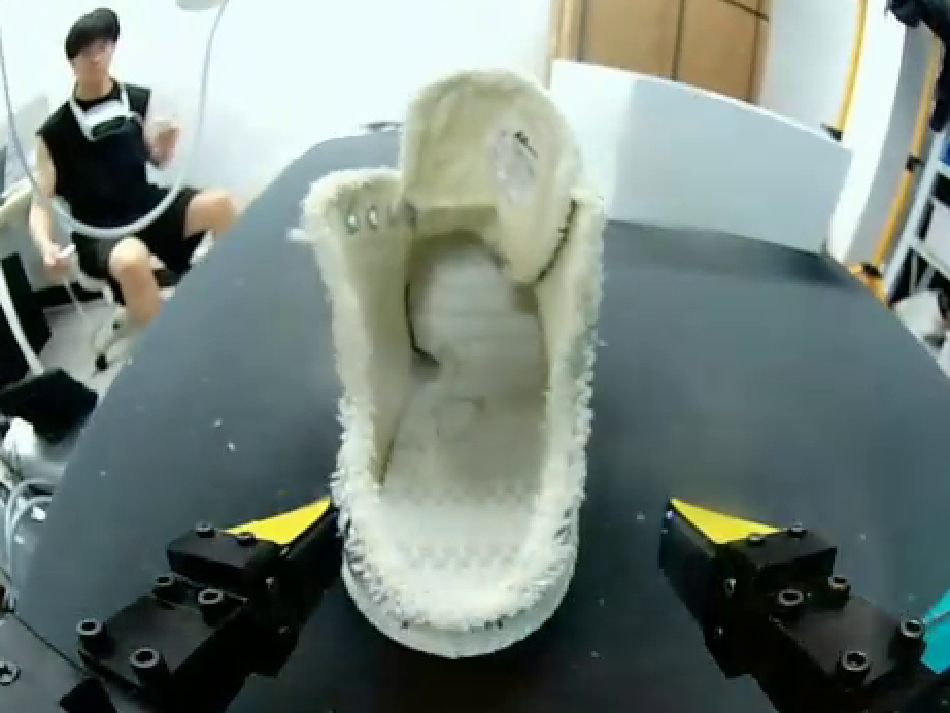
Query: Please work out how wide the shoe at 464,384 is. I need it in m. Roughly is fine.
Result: About 0.08 meters, judging by the image.
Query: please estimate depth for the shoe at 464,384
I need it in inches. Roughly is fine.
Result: About 7 inches.
